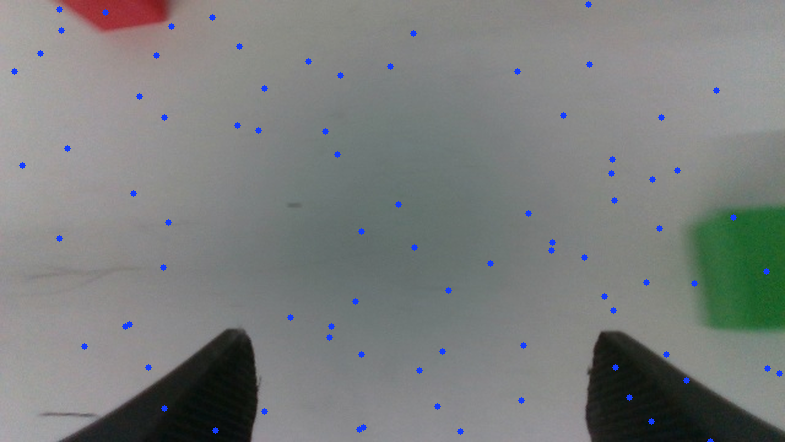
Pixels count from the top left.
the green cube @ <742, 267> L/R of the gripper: right
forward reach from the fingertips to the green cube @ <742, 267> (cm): 10.5
